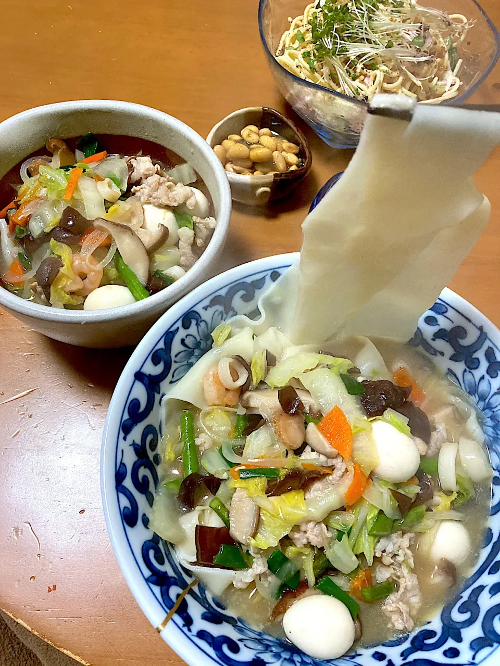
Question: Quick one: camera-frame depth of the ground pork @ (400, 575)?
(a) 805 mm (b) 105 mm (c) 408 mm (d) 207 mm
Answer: c

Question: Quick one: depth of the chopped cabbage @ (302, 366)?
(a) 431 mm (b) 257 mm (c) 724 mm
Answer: a

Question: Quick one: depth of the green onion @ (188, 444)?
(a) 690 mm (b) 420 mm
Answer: b

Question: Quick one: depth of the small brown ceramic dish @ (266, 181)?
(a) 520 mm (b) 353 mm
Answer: a

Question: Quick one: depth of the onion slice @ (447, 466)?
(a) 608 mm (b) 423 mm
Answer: b

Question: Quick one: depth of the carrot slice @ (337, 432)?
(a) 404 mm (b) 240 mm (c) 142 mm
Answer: a

